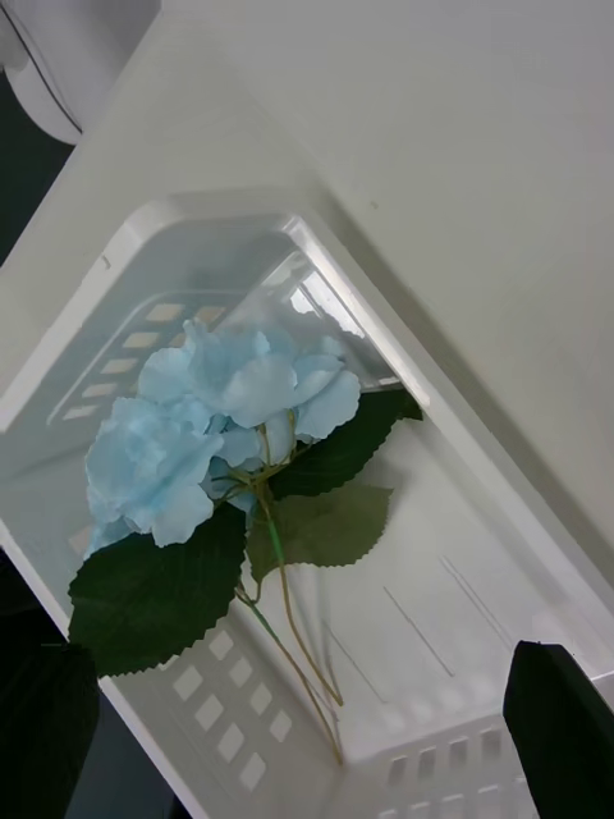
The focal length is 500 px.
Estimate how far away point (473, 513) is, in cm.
30.4
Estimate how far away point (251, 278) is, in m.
0.315
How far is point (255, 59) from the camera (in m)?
0.303
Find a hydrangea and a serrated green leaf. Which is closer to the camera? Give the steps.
Hydrangea: at (156, 458), depth ~ 23.6 cm
Serrated green leaf: at (342, 456), depth ~ 26.8 cm
Compare the depths: 23.6 < 26.8
Closer: hydrangea
